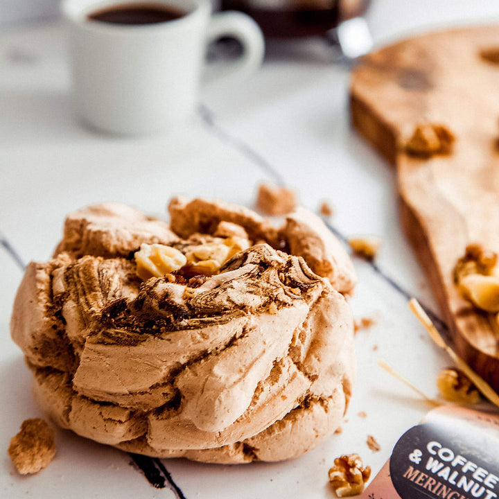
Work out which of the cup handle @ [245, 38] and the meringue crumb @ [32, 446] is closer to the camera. That would be the meringue crumb.
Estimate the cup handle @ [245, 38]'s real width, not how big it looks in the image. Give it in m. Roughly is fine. My estimate is 0.03 metres.
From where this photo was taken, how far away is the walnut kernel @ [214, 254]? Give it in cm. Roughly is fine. The camera is 36 centimetres from the walnut kernel @ [214, 254].
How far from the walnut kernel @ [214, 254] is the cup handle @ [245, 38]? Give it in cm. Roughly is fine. roughly 23 centimetres
